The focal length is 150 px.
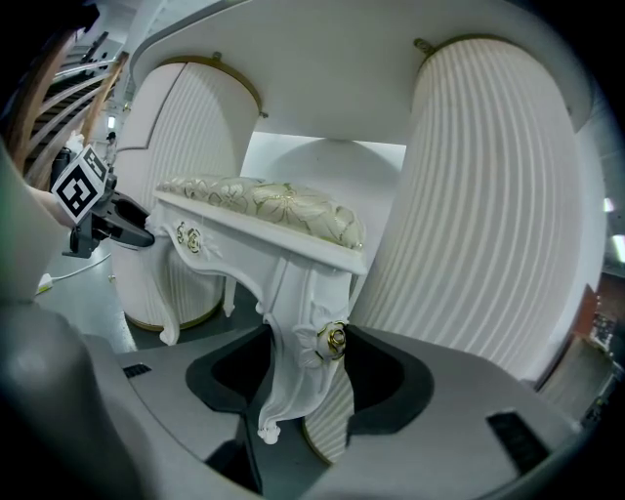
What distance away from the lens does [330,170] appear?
0.533 meters

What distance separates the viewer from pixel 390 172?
1.439ft

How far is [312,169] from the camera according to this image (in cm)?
56.4

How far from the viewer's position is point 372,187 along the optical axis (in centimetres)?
47.8

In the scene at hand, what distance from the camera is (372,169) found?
463 millimetres

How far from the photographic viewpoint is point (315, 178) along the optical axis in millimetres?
568

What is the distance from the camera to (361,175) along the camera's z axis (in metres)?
0.486

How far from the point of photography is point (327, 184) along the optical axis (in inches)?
21.78

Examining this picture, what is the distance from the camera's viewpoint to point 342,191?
0.535 meters
